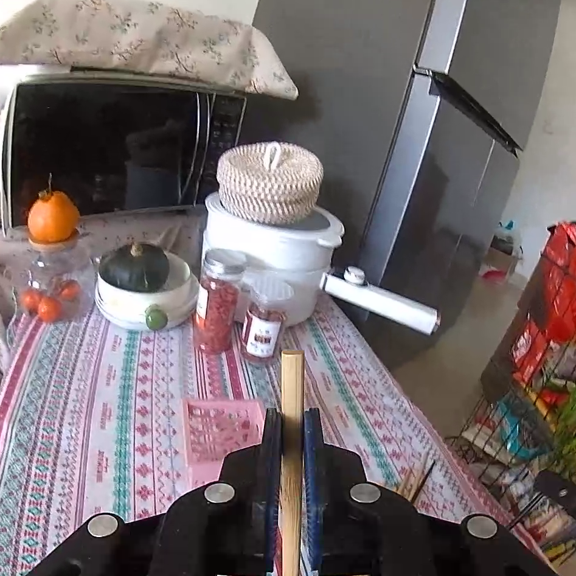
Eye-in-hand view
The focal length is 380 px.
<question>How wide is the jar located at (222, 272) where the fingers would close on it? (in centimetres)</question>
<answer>5.5 cm</answer>
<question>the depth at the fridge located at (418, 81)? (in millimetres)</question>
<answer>574 mm</answer>
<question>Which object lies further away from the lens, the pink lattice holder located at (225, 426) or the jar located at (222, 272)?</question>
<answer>The jar</answer>
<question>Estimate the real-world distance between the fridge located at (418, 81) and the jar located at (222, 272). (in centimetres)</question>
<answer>52.4 cm</answer>
